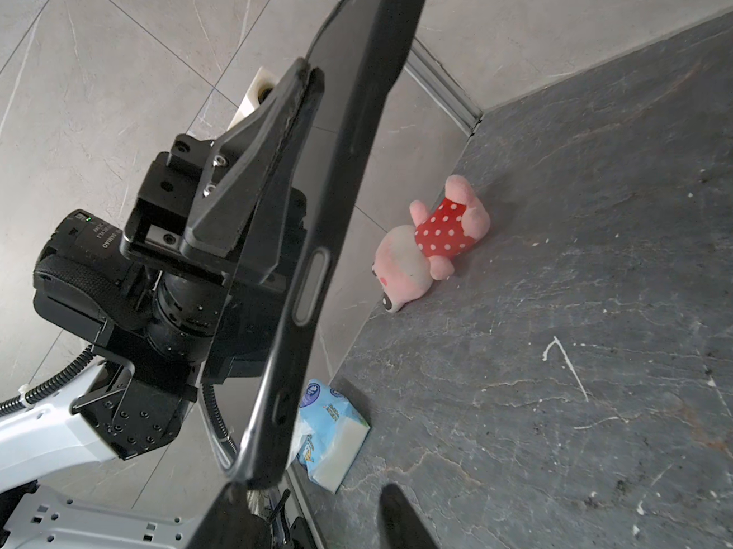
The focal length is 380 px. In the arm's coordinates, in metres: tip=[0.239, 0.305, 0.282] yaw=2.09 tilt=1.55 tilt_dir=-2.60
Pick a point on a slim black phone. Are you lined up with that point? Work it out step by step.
Slim black phone: pixel (373, 59)
Spot straight below the gripper: (317, 498)
Error right in the picture ≈ 0.079 m
Error up in the picture ≈ 0.048 m
Picture right, in the arm's axes = (cos(yaw), sin(yaw)) = (cos(2.09), sin(2.09)) = (-0.496, 0.868)
Picture up, in the arm's axes = (-sin(yaw), cos(yaw)) = (-0.868, -0.496)
Move = error right × picture right + error up × picture up = 0.079 × (-0.496, 0.868) + 0.048 × (-0.868, -0.496) = (-0.081, 0.045) m
Target = tip + move = (0.239, 0.305) + (-0.081, 0.045) = (0.158, 0.350) m
Distance to move = √((-0.081)² + 0.045²) = 0.093 m
Lined up (within 0.02 m)? 0.093 ≥ 0.02, so no
